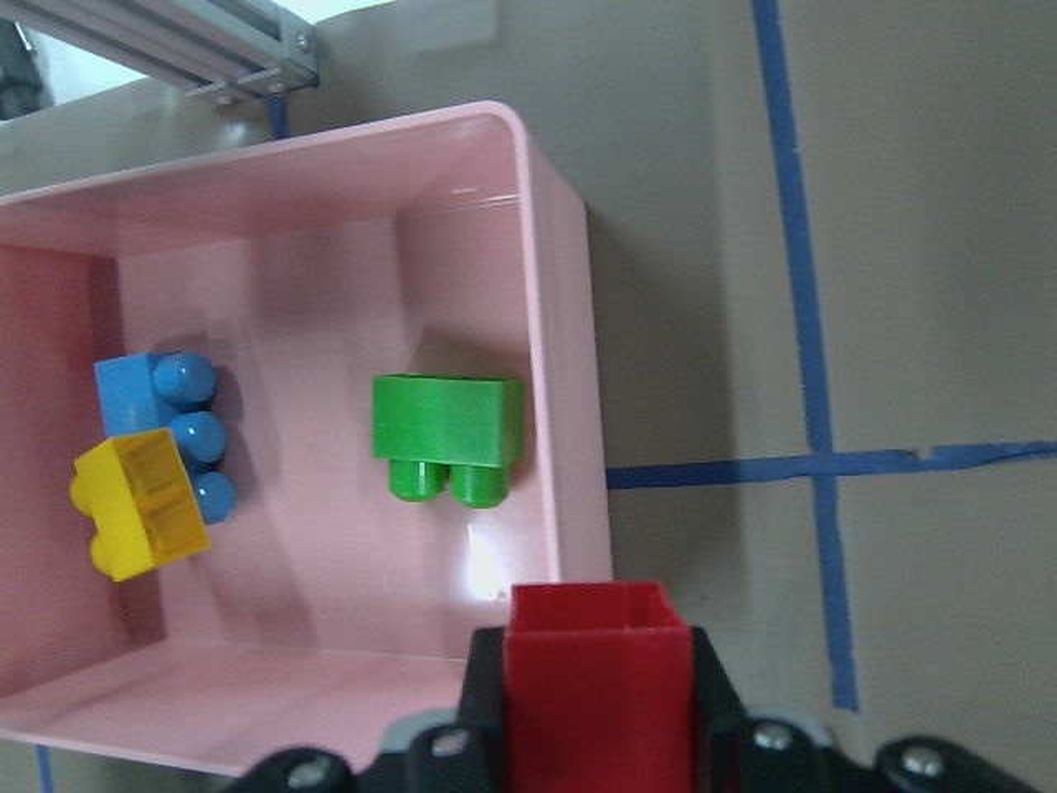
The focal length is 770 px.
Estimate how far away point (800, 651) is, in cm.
32.8
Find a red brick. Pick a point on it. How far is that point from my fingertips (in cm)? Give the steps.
Where the fingertips would meet: pixel (588, 673), depth ≈ 16.0 cm
Red brick: pixel (595, 668), depth ≈ 13.0 cm
Forward = object depth − fingertip depth = 13.0 − 16.0 = -3.0 cm
Right of the fingertips ≈ -0.1 cm
Down from the fingertips ≈ -1.2 cm
Distance = √(forward² + right² + down²) = √((-3.0)² + (-0.1)² + (-1.2)²) = 3.2 cm
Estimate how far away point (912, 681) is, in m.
0.31
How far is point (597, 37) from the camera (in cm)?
33.9
